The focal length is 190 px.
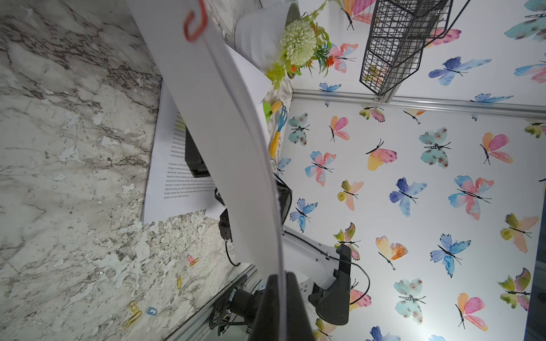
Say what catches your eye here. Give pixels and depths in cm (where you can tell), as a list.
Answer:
- wall (428, 324): 71.6 cm
- red paperclip (194, 20)

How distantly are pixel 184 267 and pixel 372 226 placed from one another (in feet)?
2.40

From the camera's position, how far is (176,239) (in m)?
0.35

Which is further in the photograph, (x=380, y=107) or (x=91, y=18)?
(x=380, y=107)

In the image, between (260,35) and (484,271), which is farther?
(484,271)

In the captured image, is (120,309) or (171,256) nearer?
(120,309)

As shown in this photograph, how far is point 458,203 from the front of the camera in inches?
29.11

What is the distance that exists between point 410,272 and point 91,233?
0.96 metres

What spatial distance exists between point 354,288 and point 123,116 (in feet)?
3.03

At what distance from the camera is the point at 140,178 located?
0.856 feet

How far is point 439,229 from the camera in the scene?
74.5 cm

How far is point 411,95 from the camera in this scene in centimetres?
76.9

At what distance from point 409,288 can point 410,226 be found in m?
0.23

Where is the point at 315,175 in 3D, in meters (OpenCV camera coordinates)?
(0.186, 0.009, 0.889)

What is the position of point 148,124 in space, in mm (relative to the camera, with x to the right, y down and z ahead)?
(-172, -63, 259)

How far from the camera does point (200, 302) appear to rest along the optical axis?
0.47 metres

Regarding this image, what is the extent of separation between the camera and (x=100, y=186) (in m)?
0.22

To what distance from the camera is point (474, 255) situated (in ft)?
2.32
